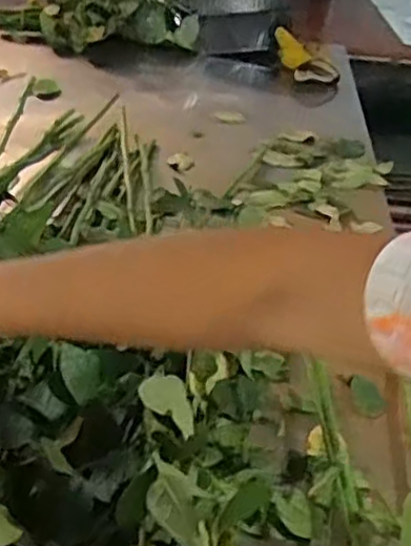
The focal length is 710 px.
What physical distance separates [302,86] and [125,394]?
0.977 metres

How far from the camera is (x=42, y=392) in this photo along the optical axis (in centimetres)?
58.8

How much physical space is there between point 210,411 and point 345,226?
0.401 metres

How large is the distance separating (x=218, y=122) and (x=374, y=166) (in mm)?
278

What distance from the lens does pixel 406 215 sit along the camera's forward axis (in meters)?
1.877

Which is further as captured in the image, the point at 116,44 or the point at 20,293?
the point at 116,44

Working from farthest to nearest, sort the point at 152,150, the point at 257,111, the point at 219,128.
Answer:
the point at 257,111 > the point at 219,128 > the point at 152,150

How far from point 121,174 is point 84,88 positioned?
48.6cm

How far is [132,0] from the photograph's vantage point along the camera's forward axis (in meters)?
1.479

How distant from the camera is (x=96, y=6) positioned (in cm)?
144.0

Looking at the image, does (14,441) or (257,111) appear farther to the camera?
(257,111)

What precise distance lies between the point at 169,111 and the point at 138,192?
0.442 meters

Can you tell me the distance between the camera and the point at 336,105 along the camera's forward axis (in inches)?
53.68

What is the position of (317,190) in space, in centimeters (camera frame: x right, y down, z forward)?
(16.4, -12.1, 103.6)

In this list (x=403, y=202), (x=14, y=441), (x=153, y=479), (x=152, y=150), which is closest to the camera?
(x=153, y=479)

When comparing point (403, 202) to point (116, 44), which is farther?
point (403, 202)

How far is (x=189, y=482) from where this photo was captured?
1.695 feet

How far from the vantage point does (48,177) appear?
1.019 metres

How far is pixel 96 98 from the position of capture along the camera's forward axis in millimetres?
1387

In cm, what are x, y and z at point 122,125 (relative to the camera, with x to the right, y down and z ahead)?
(-12.7, -22.6, 110.2)

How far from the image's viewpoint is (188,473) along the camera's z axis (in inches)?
21.33

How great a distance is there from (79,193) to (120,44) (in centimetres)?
62.4

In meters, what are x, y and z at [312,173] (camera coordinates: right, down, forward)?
(0.160, -0.148, 1.059)
